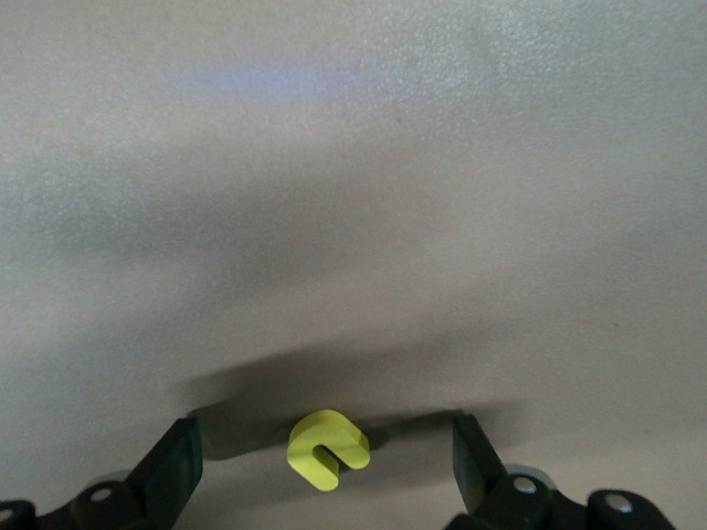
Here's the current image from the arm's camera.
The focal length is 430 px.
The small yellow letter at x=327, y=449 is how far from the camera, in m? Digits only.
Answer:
0.150
